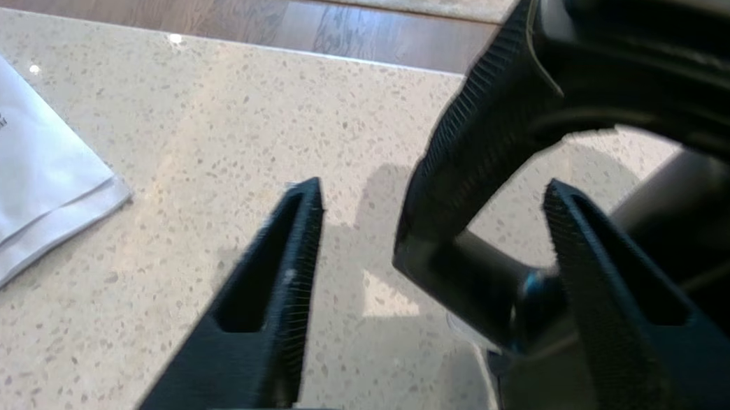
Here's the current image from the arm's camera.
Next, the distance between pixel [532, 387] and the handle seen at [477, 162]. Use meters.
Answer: 0.115 m.
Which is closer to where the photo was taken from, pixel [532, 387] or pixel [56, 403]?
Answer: Pixel [532, 387].
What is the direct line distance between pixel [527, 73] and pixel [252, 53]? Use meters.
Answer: 0.302 m.
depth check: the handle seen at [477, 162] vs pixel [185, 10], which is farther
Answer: Pixel [185, 10].
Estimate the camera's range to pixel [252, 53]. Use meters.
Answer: 0.343 m.
